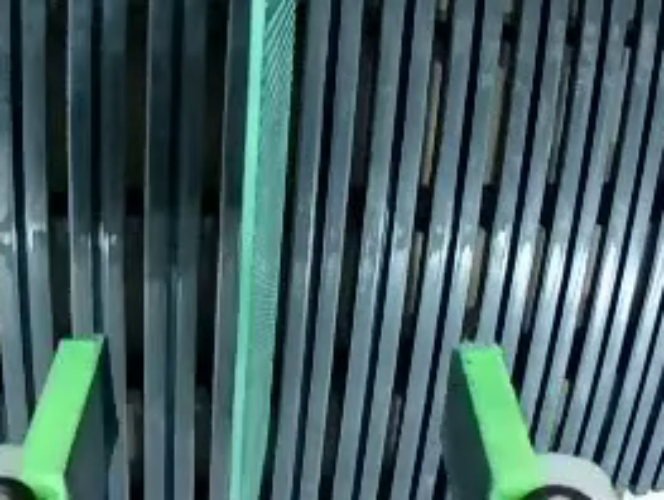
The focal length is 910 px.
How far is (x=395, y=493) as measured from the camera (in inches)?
9.20

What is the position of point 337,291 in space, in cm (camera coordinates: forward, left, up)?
(20.7, -0.1, -1.0)

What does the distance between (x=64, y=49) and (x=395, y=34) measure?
0.222ft

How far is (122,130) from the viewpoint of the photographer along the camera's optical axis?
0.581 ft

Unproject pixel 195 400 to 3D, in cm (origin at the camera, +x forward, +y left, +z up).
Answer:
(21.1, 3.2, -3.6)

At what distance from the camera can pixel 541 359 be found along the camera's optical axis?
227 millimetres

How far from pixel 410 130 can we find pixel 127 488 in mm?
110

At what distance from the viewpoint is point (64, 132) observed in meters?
0.18

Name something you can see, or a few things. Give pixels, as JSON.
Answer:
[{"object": "upright BCB", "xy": [268, 185]}]

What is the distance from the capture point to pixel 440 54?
0.630 feet

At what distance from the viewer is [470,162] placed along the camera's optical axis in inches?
7.89

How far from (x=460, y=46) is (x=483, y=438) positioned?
9.5 centimetres

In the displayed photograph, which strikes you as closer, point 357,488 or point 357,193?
point 357,193

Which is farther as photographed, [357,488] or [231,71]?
[357,488]

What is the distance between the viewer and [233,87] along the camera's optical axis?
0.18m

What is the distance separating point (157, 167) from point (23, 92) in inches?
1.24

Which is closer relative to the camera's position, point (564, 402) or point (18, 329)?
point (18, 329)

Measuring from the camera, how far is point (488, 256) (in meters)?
0.21
